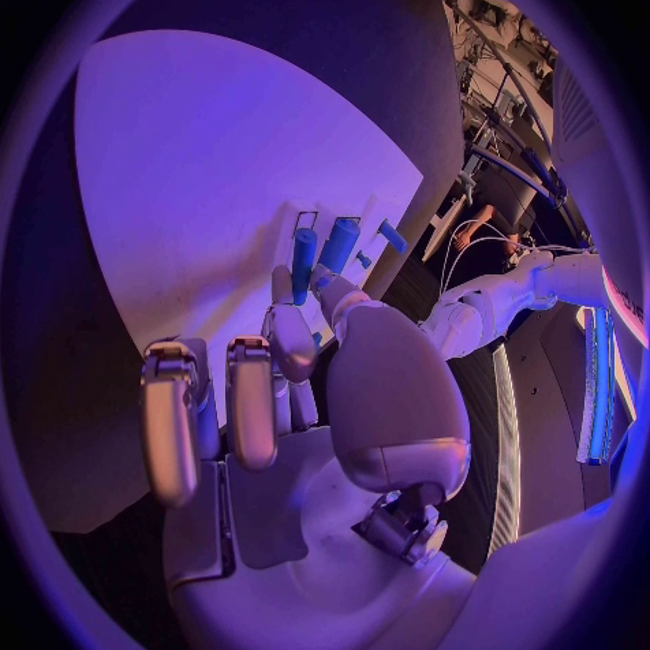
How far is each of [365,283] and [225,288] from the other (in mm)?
347

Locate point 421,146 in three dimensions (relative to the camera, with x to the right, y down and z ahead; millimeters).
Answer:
(135, -196, 187)

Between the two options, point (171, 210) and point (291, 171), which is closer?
point (171, 210)

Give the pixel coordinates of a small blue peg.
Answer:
[305,262]

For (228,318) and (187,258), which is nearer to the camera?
(187,258)

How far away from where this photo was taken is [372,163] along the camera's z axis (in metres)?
0.144

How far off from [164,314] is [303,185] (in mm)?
113

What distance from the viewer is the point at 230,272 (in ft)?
0.366

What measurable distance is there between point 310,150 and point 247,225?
5.5 centimetres

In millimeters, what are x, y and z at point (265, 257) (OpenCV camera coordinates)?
(-44, -41, 129)

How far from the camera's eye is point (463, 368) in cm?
157.7

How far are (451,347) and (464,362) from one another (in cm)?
187.1

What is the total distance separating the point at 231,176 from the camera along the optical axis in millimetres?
73

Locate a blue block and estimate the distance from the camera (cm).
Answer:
[340, 242], 14.1 cm

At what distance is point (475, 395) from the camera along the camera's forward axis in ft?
4.824

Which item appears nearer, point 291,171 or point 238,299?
point 291,171

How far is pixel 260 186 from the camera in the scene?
0.089m

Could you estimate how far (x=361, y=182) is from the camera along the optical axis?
0.152 m

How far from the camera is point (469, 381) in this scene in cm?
151.8
